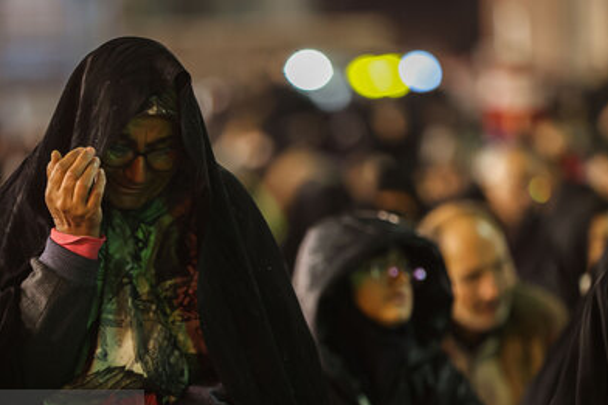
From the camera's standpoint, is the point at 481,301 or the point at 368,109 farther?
the point at 368,109

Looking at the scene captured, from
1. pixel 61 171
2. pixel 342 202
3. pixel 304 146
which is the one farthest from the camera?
pixel 304 146

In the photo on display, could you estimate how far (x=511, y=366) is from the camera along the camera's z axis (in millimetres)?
14835

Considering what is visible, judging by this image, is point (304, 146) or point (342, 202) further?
point (304, 146)

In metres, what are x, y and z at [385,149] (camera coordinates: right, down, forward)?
(0.80, -0.52, 35.11)

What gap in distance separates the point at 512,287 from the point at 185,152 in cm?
621

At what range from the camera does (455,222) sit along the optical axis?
1566cm

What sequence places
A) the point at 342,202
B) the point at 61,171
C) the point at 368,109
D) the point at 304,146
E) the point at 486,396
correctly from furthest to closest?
the point at 368,109
the point at 304,146
the point at 342,202
the point at 486,396
the point at 61,171

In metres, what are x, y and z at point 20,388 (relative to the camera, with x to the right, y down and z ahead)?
(-0.72, 0.47, 9.10)

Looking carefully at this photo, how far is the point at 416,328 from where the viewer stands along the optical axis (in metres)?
13.1

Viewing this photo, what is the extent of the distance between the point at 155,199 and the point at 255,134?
23.9 metres

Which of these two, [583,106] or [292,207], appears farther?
[583,106]

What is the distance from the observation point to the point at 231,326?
371 inches

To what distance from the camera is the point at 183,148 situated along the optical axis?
9.41 meters

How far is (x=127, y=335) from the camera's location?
30.5ft

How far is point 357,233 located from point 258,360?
132 inches

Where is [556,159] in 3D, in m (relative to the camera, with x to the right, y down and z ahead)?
(2.00, -0.34, 28.30)

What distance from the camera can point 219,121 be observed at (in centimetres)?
3966

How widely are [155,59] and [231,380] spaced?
860mm

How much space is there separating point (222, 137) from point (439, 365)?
22165 millimetres

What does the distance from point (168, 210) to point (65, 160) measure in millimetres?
616

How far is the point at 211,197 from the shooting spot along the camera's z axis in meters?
9.48

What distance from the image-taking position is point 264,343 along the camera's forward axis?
948cm
